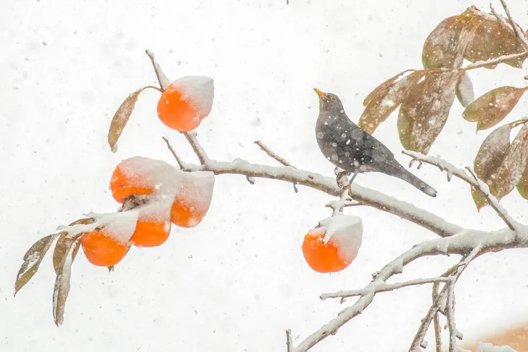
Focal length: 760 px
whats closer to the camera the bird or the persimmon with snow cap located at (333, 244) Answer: the persimmon with snow cap
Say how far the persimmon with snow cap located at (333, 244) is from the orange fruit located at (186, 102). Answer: around 0.295 metres
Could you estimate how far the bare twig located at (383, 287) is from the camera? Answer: around 0.983 metres
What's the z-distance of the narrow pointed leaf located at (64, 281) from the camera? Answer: around 0.942 metres
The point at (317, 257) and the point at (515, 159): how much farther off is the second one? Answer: around 0.165 metres
